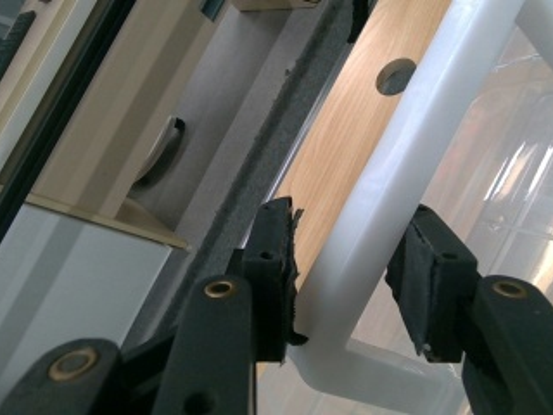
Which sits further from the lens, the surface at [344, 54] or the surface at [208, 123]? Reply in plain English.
In terms of distance to the camera, between the surface at [208, 123] and the surface at [344, 54] the larger belongs to the surface at [208, 123].
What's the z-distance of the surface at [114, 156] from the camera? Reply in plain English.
In this image, the depth of the surface at [114, 156] is roughly 1.27 m.
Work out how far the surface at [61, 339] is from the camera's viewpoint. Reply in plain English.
The surface at [61, 339] is at a depth of 1.33 m.
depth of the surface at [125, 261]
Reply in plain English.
The scene depth at the surface at [125, 261] is 1.39 m.
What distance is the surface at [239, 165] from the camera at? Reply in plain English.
From the lens, the surface at [239, 165] is about 1.52 m away.
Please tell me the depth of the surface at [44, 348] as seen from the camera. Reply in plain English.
The surface at [44, 348] appears at a camera distance of 1.30 m.
